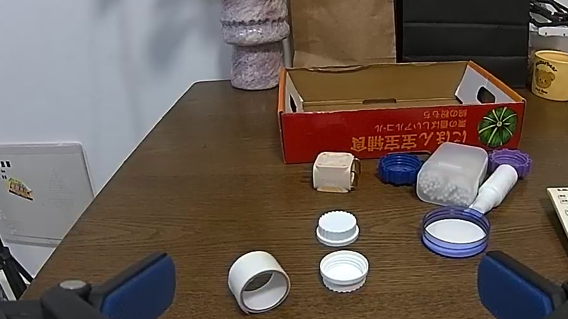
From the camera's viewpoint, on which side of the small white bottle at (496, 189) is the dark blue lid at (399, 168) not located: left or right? Right
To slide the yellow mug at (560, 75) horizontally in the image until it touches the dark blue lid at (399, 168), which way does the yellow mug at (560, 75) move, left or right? Left
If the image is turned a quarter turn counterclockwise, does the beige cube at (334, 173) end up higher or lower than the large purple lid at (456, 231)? Lower
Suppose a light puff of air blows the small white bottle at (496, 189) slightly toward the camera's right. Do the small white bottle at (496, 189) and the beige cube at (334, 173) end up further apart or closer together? Further apart
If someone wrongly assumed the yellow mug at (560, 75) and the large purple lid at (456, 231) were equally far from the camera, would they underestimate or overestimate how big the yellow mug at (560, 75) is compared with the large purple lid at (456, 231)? Underestimate
